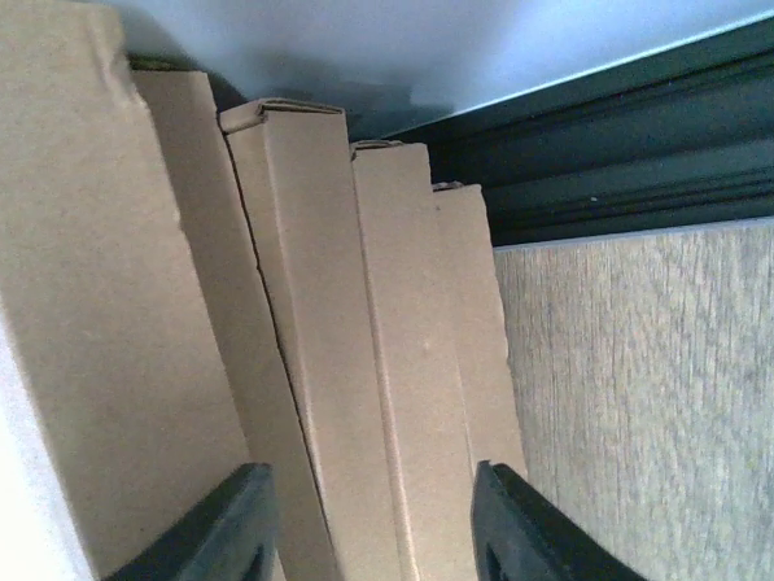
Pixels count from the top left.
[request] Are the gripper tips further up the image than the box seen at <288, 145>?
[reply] no
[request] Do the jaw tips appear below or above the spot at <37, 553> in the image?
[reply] above
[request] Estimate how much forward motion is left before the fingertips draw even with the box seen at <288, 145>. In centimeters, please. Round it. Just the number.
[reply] 6
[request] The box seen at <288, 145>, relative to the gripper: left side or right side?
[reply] left
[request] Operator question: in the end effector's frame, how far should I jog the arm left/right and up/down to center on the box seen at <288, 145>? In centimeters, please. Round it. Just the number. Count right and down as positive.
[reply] (-2, -5)
